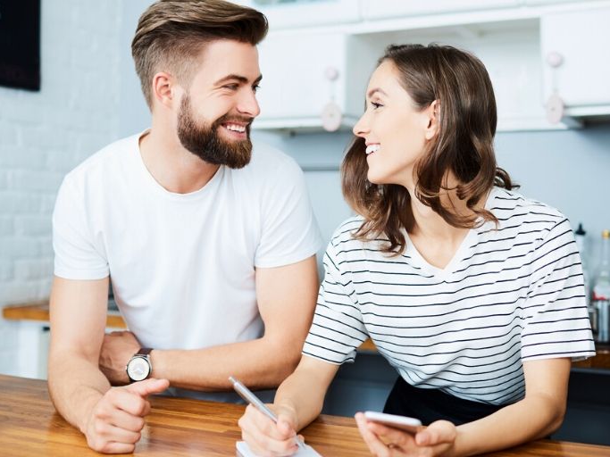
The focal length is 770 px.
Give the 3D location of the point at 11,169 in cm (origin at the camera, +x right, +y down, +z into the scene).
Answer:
(-108, -22, 283)

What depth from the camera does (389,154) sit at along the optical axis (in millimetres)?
1451

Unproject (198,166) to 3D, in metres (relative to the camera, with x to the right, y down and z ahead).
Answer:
(-0.23, -0.14, 1.70)

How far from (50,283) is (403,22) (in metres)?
1.70

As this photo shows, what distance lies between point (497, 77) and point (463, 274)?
1.48 m

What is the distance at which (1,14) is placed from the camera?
109 inches

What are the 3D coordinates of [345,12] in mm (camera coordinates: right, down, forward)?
(133, -712, 2534)

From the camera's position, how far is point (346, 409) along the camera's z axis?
9.24 feet

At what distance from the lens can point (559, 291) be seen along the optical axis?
1.33m

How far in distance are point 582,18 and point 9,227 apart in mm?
2085

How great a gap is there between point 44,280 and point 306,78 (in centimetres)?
133

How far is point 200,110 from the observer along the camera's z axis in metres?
1.67

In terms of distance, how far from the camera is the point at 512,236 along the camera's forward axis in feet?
4.58

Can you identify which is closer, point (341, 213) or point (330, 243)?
point (330, 243)

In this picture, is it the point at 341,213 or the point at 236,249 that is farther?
the point at 341,213

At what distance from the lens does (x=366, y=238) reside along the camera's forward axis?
1494 millimetres

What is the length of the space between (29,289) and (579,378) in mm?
2031

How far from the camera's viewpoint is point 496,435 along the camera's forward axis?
1.10 metres

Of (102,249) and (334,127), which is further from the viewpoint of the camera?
(334,127)

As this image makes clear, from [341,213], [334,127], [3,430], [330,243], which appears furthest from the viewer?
[341,213]

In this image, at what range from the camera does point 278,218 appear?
1697 mm

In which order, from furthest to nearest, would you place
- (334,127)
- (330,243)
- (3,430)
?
(334,127), (330,243), (3,430)

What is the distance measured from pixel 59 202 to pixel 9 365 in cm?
140
